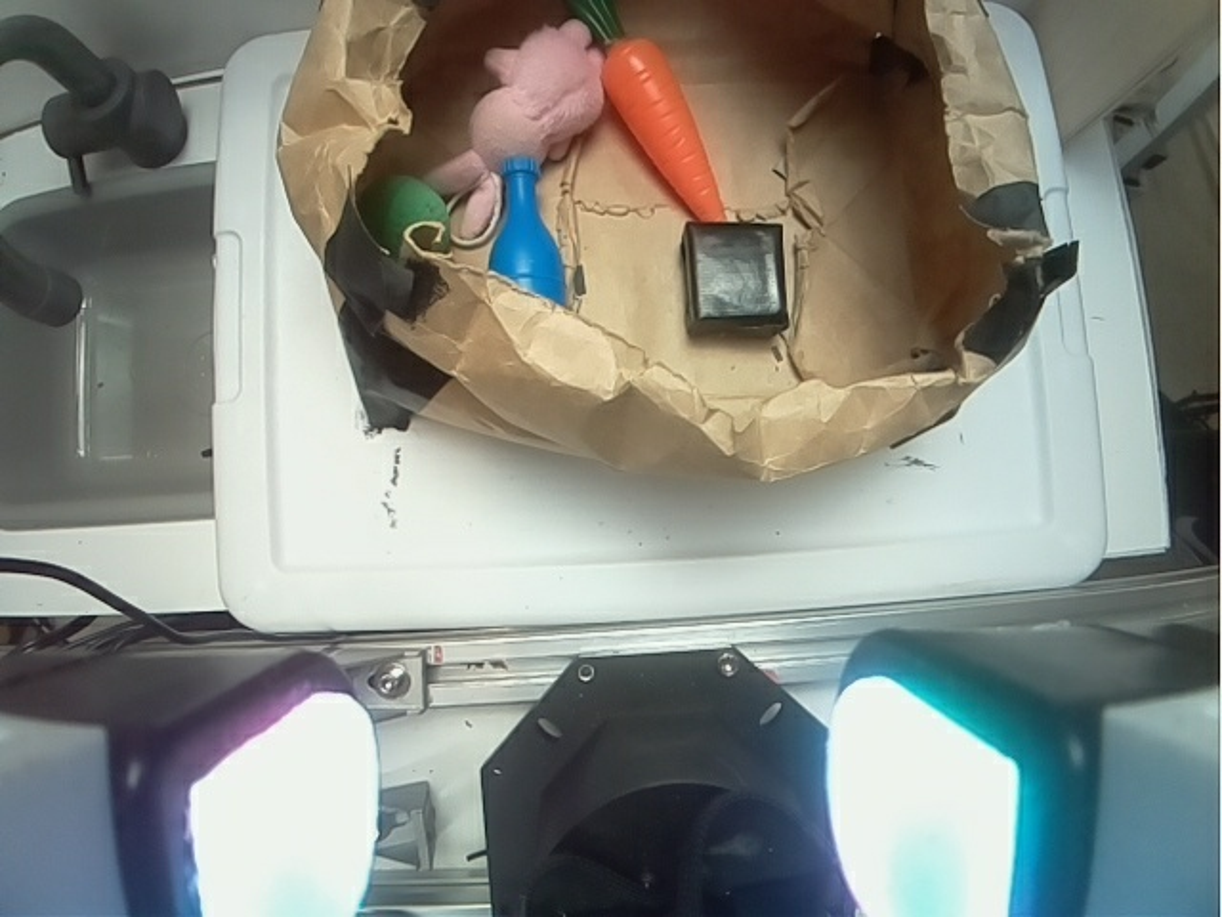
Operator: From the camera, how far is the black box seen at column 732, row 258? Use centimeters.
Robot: Roughly 26.7 cm from the viewpoint.
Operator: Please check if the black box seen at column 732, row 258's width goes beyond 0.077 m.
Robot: No
